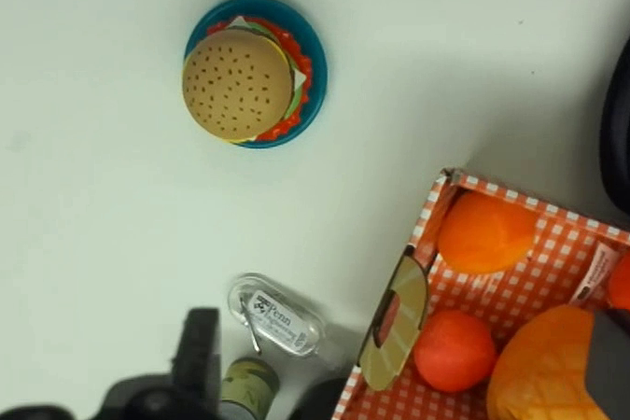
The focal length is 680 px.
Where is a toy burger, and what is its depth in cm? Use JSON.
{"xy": [256, 75], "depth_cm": 39.8}
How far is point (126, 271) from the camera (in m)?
0.548
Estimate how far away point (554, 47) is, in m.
0.412
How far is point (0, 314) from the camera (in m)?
0.596
